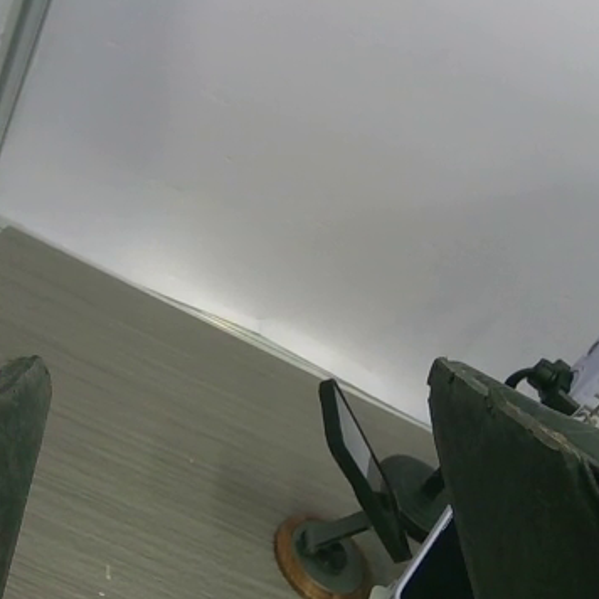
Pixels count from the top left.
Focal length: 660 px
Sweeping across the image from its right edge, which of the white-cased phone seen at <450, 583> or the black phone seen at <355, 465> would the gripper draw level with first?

the white-cased phone

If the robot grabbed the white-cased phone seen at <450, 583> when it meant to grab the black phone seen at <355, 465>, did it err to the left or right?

right

